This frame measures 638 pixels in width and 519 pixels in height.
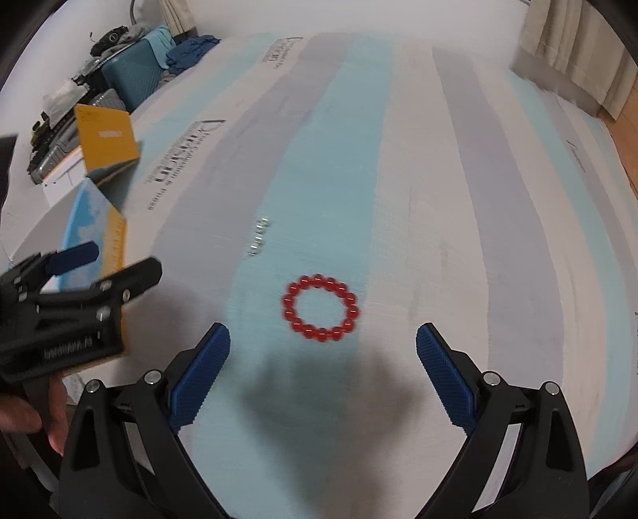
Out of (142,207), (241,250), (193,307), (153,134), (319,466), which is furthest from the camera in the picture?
(153,134)

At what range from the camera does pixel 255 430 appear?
19.6 cm

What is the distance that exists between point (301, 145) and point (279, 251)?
0.203 meters

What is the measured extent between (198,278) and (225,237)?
0.063 metres

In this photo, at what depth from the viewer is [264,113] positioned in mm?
435

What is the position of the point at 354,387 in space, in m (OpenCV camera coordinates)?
(0.028, 0.121, 0.211)

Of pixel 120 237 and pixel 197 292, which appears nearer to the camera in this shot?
pixel 197 292

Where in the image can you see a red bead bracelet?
(320,308)

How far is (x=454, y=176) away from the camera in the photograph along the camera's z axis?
33.7 cm

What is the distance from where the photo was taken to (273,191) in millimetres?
325

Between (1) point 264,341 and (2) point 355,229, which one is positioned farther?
(2) point 355,229

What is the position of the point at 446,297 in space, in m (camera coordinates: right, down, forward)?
(0.133, 0.040, 0.245)

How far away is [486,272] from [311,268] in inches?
8.44

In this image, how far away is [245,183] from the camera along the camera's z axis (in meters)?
0.335

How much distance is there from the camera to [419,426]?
0.188 meters

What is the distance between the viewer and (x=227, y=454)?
0.181m

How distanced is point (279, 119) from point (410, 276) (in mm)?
379

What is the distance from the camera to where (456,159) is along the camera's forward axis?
1.177 feet
